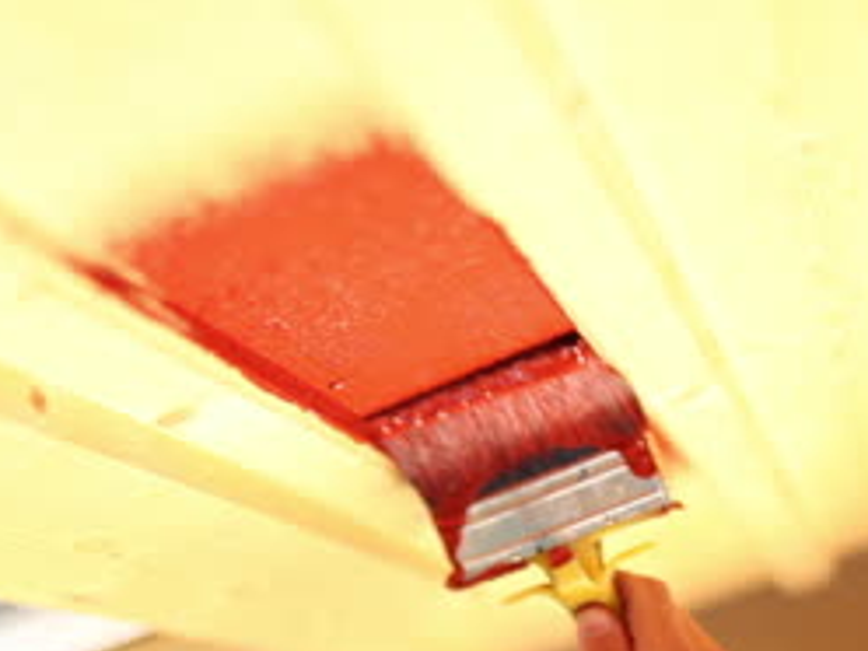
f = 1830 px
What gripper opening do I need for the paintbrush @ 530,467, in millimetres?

I'd put it at 103 mm.

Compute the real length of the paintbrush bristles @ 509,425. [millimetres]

It's 95 mm long.

